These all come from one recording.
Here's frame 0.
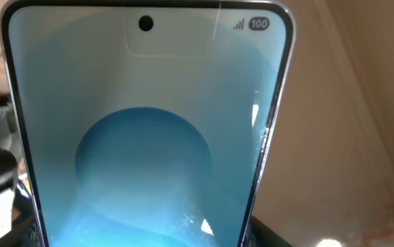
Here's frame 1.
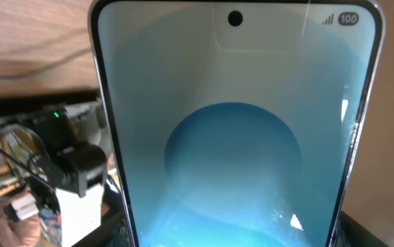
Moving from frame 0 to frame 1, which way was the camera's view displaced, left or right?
left
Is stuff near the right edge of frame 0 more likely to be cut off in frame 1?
yes
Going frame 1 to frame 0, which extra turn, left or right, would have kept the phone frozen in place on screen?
left
